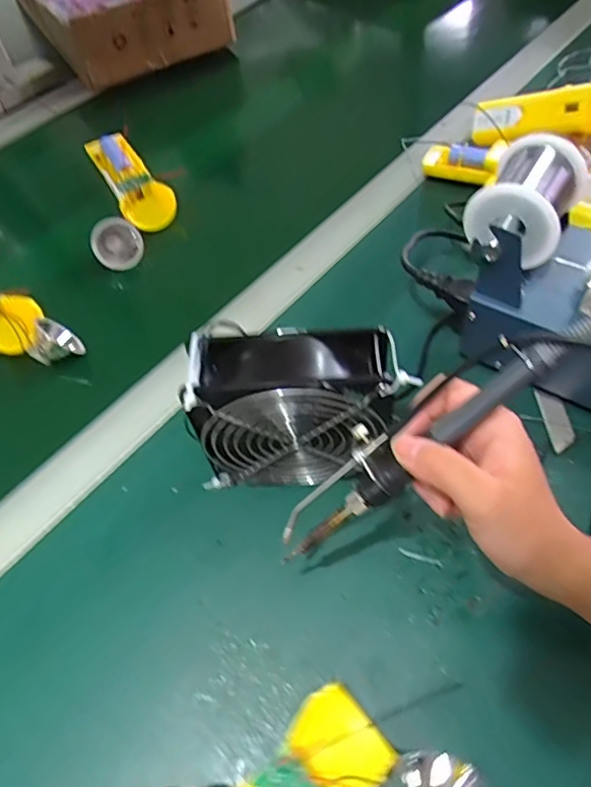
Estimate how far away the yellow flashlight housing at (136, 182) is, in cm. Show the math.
Edges: (92, 140), (168, 226)
True size ≈ 12.3 cm
Size in the image = √((168 − 92)² + (226 − 140)²) = 115 px
Focal length ≈ 570 px
Depth = focal length × true size ÷ size in the image = 570 × 12.3 ÷ 115 = 61.0 cm
